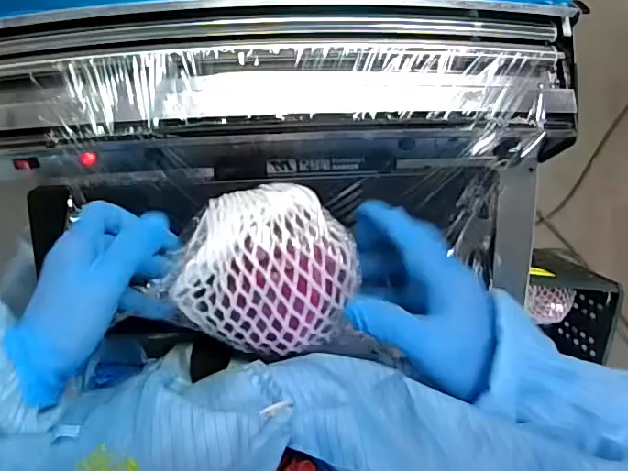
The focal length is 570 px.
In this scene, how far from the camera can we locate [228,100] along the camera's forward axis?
36.5 cm

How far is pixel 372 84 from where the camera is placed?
15.02 inches

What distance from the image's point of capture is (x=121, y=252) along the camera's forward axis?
1.027ft

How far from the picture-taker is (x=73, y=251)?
12.74 inches

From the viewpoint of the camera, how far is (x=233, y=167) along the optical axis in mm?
420

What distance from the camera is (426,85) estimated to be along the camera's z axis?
1.280 ft

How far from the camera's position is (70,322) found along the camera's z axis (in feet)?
0.972
